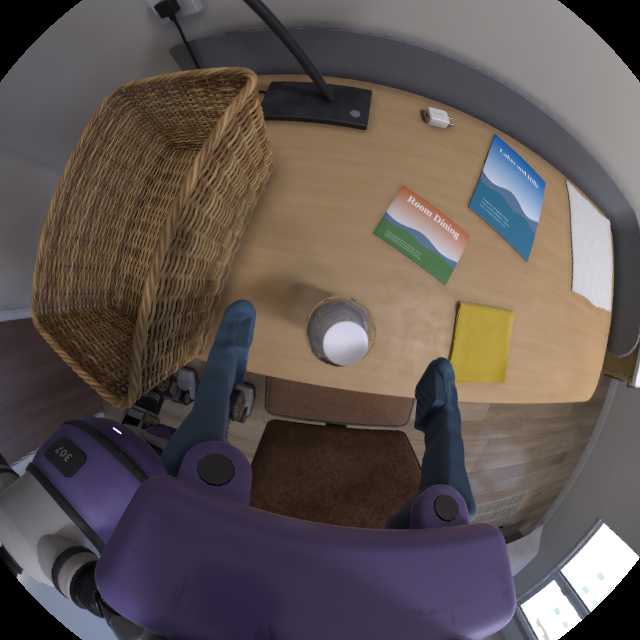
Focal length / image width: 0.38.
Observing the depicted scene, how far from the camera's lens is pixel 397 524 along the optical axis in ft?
0.175

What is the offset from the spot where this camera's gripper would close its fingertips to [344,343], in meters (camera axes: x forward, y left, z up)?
(0.022, -0.003, 0.002)

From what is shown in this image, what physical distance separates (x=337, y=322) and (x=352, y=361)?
2.8 cm

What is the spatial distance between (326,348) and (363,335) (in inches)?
1.01

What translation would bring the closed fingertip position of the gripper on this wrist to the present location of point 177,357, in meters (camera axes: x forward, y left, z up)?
(0.128, 0.191, -0.030)

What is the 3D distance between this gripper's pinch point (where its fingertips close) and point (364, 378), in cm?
25.3

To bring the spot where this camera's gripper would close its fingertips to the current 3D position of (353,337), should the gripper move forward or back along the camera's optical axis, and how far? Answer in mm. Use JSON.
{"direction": "forward", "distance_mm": 22}

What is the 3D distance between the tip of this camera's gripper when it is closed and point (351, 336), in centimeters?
2.4

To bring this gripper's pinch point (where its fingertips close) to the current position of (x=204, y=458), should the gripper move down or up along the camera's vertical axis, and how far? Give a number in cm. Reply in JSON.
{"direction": "down", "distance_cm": 1.7}

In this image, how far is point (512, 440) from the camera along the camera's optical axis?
117.9cm

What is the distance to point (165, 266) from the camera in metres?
0.173

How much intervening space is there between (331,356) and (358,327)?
0.026 meters

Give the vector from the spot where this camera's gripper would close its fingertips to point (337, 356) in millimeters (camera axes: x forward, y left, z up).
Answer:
(23, 1, -7)

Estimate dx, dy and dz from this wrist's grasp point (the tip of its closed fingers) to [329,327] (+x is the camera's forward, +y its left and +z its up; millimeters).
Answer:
(22, 6, 12)

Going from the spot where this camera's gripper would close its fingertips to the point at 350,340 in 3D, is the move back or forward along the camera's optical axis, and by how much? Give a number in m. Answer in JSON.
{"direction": "forward", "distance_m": 0.022}

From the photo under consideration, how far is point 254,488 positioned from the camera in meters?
0.393

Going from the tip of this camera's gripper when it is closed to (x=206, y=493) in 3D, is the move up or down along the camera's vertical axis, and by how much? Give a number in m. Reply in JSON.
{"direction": "down", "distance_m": 0.016}

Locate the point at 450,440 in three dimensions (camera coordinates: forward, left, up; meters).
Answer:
(0.076, -0.051, -0.047)

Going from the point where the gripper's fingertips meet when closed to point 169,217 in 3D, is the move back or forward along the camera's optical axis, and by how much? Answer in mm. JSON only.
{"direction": "forward", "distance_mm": 20}

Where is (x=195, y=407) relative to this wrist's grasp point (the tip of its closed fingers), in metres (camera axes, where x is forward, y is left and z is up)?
(-0.071, 0.051, -0.009)
